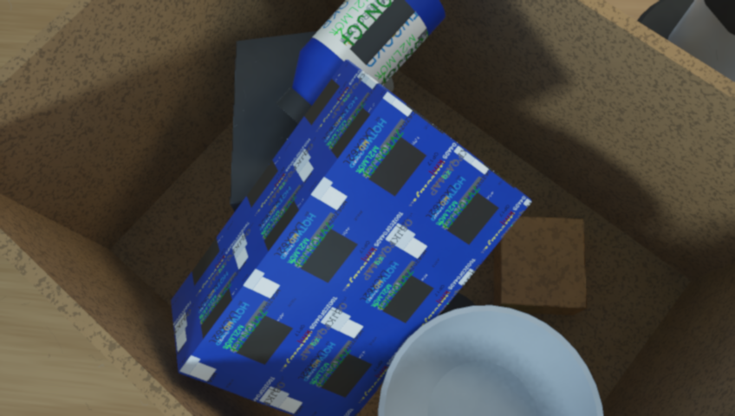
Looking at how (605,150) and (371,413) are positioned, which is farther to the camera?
(371,413)

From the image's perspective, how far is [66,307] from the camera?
30.6 cm

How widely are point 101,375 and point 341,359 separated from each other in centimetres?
27.5

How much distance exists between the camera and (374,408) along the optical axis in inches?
19.36

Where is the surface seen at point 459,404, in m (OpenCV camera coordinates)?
(0.051, 0.109, 0.354)

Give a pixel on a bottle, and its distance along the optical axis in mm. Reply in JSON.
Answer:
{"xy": [361, 42], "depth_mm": 358}

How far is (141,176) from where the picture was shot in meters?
0.51

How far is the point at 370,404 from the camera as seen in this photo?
0.49 m

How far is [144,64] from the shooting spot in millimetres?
426

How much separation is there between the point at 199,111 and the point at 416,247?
0.27m

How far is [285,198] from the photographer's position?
1.004 ft

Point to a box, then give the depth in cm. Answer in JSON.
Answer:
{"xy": [542, 266], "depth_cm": 47.5}

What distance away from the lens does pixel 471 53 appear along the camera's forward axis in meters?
0.46

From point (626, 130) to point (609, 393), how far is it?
207 millimetres

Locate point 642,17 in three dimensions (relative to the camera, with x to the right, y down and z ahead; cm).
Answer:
(23.4, -16.1, 54.1)

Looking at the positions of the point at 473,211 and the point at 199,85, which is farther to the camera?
the point at 199,85

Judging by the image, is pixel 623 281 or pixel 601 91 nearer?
pixel 601 91

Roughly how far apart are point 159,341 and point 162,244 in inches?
7.22

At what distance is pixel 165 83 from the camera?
0.46 m
